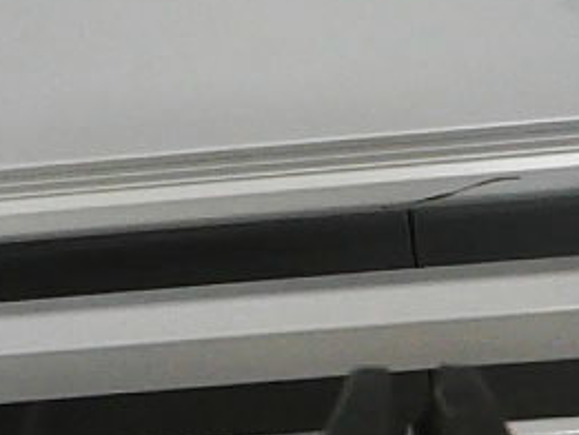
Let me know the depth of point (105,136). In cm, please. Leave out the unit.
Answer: 25.3
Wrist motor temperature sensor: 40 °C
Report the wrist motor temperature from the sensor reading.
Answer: The wrist motor temperature is 40 °C.
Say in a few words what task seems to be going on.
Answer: Unclear, maybe approaching a ridged surface
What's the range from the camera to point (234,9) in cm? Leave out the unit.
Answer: 22.9
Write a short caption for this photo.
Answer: Close-up of pale and dark bands
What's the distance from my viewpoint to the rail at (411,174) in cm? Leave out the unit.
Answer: 23.7
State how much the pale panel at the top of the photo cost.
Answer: I can't tell the panel's price from a photo.
